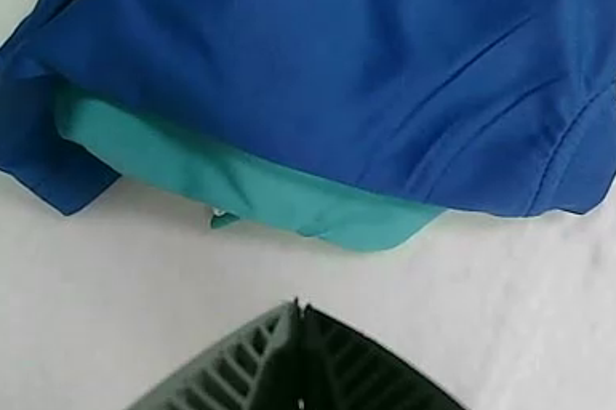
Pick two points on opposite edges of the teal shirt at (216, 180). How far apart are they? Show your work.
Physical size ≈ 13.8 cm
Endpoints: (54, 126), (402, 242)
Size in the image = √((402 − 54)² + (242 − 126)²) = 367 px
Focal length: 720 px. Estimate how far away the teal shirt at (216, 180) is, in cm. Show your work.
Distance from the camera = focal length × physical size ÷ size in the image = 720 × 13.8 ÷ 367 = 27.1 cm
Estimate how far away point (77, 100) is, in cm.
25.6
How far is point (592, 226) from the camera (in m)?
0.280
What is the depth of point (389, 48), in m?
0.260
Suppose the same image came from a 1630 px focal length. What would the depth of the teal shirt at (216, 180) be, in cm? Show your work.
Distance from the camera = focal length × physical size ÷ size in the image = 1630 × 13.8 ÷ 367 = 61.3 cm
